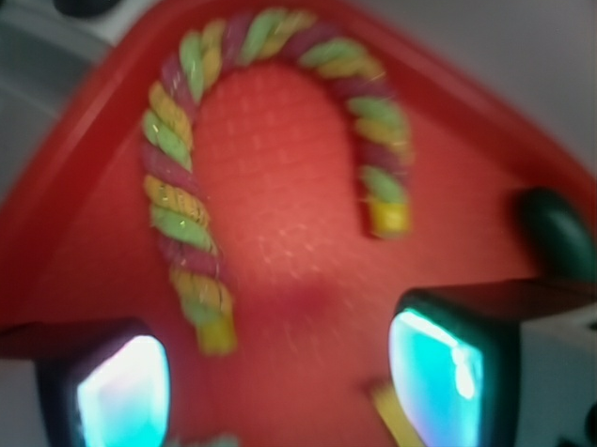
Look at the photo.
please estimate depth for point 167,242
In centimeters, please. Format: JSON
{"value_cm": 10.1}

What's the straight distance from point 351,330 over to point 545,238 in centimeters? Format: JSON
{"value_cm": 9.1}

Tell me the distance between point 167,242 and point 319,291. In centimeters, please. Format: JSON
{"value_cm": 5.7}

What's the as-the-crow-flies distance from point 197,138 to point 380,345 in centimeters? Format: JSON
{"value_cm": 10.6}

what is distance of point 351,330 to the camera
In centimeters, please. Format: JSON
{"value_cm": 11.7}

What's the z-distance of point 197,138 from the camera in centimeters? Format: JSON
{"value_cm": 11.7}

Guess how far point 319,291 is from the lens. In centimeters, please. Format: JSON
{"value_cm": 11.7}

How far is point 274,52 from me, looking through this camera in centimeters? Format: JSON
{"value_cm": 12.0}

